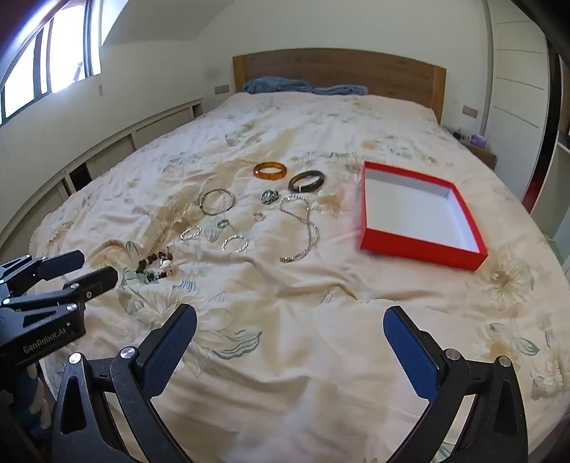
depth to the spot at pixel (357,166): 470 mm
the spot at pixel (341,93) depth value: 1216 mm
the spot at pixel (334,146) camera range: 574 mm
